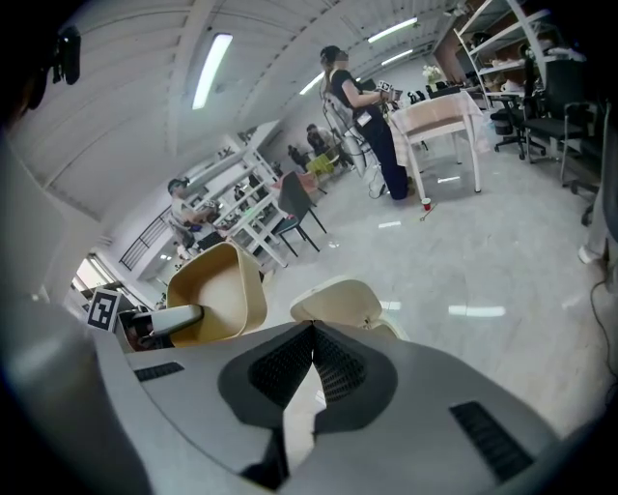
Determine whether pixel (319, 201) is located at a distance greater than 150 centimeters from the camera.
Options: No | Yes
Yes
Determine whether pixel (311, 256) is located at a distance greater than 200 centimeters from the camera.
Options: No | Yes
No
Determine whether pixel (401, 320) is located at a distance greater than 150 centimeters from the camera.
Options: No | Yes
No
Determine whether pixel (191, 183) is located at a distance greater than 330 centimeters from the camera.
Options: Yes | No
No
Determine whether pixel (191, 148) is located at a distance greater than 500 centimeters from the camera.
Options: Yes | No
No
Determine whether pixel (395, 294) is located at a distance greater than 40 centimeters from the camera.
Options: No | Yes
Yes
